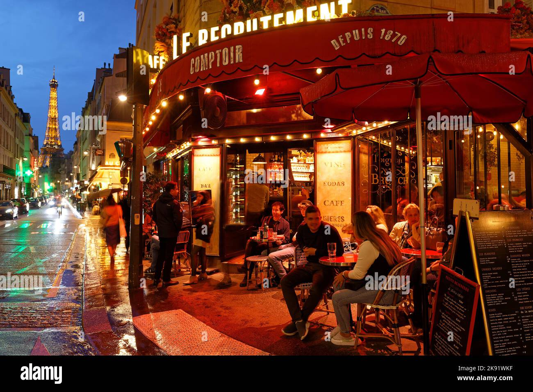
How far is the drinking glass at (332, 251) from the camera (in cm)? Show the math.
Opposite edges: (331, 242), (332, 259)
Real size ≈ 21.8 cm
Size in the image = √((332 - 331)² + (259 - 242)²) = 17 px
Focal length ≈ 370 px
Distance = focal length · real size / size in the image = 370 · 21.8 / 17 = 474.5 cm
